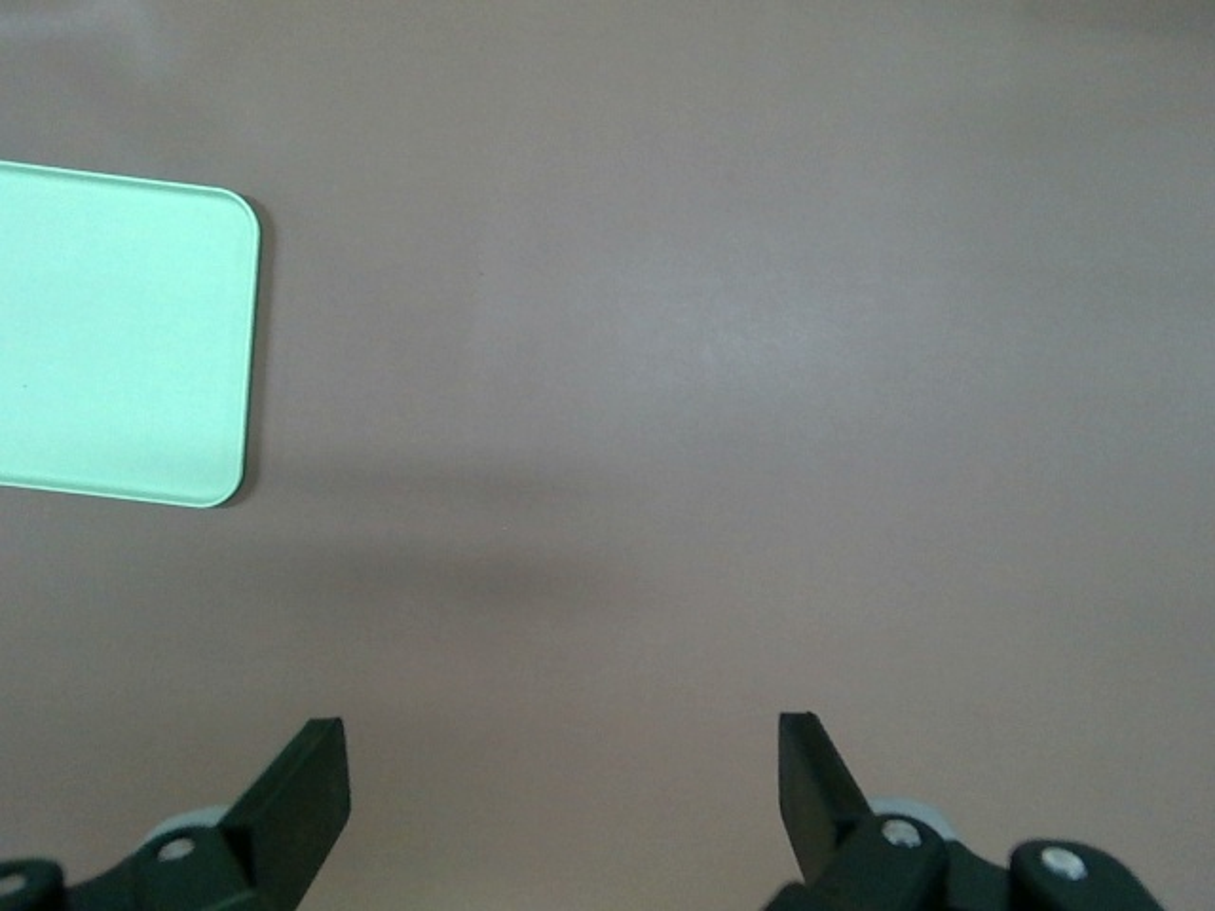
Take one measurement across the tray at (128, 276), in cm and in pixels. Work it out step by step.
Real size ≈ 26.8 cm
Opposite edges: (110, 495), (131, 179)
Size in pixels = √((131 − 110)² + (495 − 179)²) = 317 px
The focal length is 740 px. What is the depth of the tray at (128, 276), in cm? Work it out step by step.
Depth = focal length × real size / size in pixels = 740 × 26.8 / 317 = 62.6 cm
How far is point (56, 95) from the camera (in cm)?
60.1
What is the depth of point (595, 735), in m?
0.65
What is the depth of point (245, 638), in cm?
64.7
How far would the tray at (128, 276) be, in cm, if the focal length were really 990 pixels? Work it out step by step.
Depth = focal length × real size / size in pixels = 990 × 26.8 / 317 = 83.7 cm
